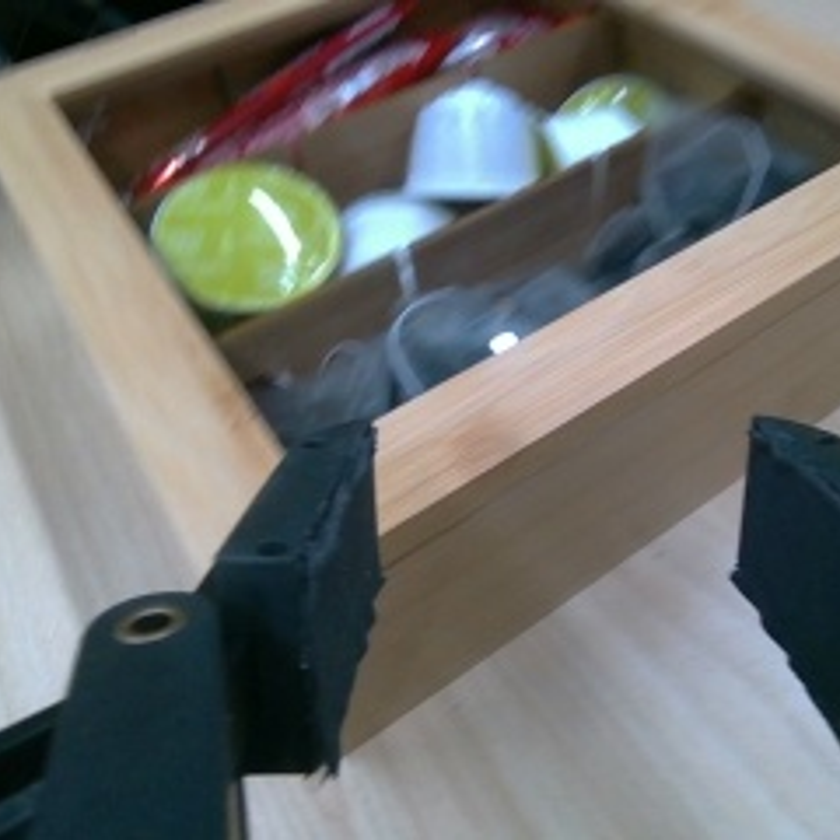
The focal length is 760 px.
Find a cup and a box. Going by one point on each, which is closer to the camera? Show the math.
Cup: at (474, 148), depth: about 23.9 cm
Box: at (551, 460), depth: about 16.0 cm
Depths: 16.0 < 23.9
Answer: box
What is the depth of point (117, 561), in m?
0.236
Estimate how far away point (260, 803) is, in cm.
19.1
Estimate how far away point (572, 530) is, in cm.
18.9
